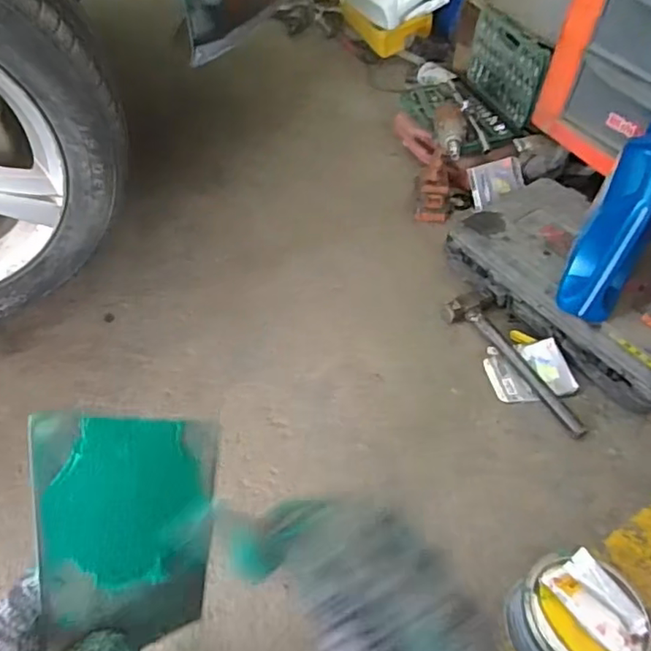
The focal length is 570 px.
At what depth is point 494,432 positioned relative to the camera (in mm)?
1030

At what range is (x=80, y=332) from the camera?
1.08m

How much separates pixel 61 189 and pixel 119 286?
384 millimetres

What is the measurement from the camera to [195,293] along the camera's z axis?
3.847ft

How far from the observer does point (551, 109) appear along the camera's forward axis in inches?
50.28

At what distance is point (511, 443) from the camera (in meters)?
1.02

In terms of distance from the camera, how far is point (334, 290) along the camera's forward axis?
3.901 feet

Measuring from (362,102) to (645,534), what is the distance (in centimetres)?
128.7

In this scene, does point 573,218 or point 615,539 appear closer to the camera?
point 615,539

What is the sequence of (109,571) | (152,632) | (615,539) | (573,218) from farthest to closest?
1. (573,218)
2. (615,539)
3. (152,632)
4. (109,571)

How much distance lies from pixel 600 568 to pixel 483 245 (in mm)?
619

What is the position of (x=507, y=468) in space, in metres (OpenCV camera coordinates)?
(0.305, 0.241, 0.993)

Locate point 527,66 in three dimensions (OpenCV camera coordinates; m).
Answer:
(0.454, -0.585, 1.316)

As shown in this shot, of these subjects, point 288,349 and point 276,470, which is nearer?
point 276,470

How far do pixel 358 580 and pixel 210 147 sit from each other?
1.43 meters

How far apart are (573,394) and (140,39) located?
4.960 ft

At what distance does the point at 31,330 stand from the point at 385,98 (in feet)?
3.85

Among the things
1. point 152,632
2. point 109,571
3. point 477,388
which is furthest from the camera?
point 477,388

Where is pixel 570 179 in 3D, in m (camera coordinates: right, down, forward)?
(0.597, -0.360, 1.442)

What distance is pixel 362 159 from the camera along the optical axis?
148.8 cm

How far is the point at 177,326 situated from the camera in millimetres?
1112

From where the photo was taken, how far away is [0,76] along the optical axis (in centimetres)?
63.9

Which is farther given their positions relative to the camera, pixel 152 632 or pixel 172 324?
pixel 172 324
